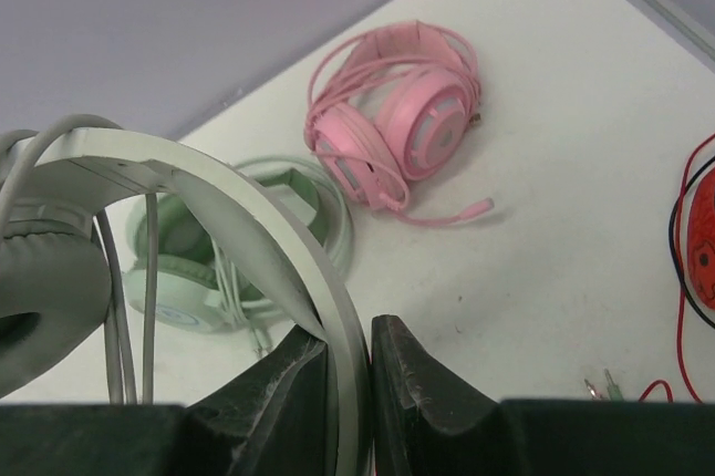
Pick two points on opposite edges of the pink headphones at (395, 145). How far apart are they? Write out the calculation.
Physical size ≈ 21.0 cm
Edge pixels: (383, 28), (404, 221)
Size in pixels = sqrt((404 - 383)^2 + (221 - 28)^2) = 194 px
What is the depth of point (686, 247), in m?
0.400
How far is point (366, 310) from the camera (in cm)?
46.5
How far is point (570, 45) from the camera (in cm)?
49.4
